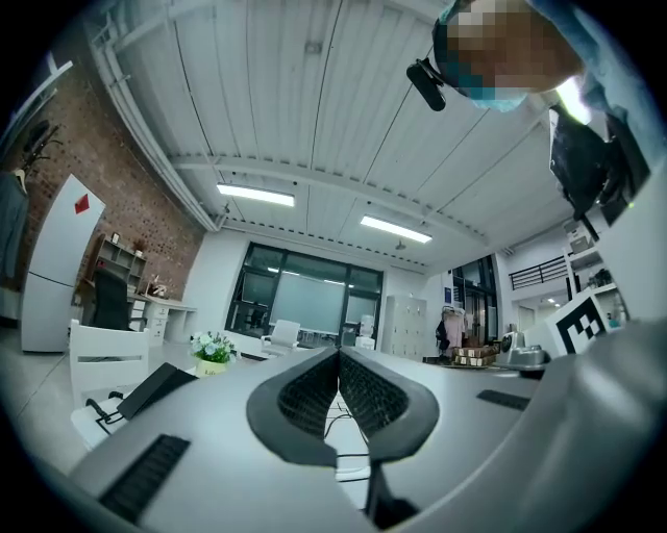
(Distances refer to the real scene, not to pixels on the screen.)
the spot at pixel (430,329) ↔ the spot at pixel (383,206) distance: 3.36 m.
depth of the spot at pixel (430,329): 3.60 m.
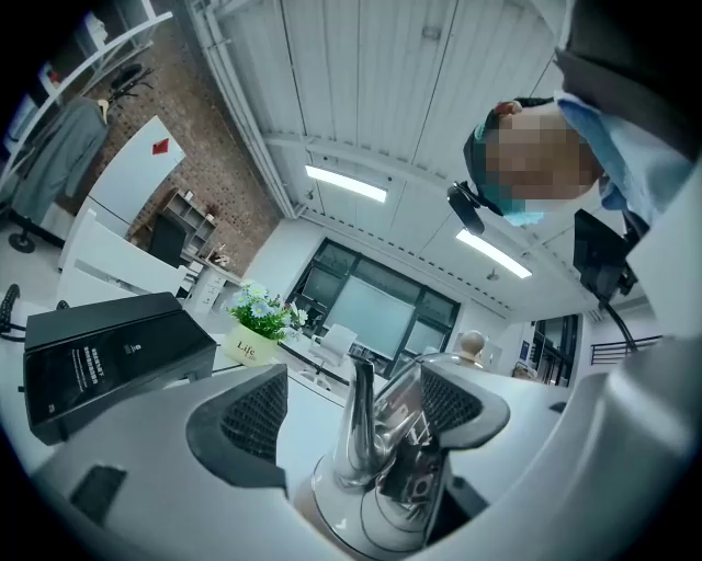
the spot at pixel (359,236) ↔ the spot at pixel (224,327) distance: 3.03 m.
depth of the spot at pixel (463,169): 1.36 m.
